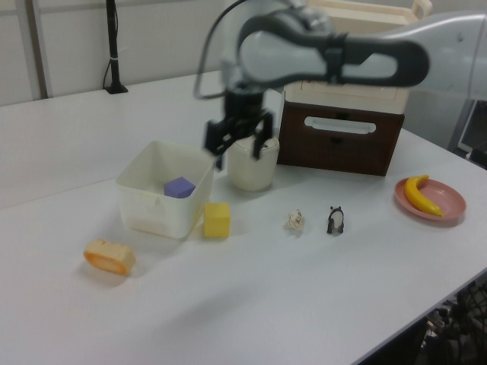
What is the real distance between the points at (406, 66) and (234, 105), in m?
0.322
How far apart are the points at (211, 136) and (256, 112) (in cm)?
9.1
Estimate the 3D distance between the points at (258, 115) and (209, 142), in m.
0.103
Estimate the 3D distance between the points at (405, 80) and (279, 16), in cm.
19.4
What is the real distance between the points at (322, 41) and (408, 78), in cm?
11.9
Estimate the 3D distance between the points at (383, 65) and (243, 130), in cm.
32.7
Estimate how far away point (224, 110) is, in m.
0.836
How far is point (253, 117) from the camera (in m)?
0.824
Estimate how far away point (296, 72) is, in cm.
63.1
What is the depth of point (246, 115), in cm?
81.7
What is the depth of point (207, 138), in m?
0.845
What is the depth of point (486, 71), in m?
0.557
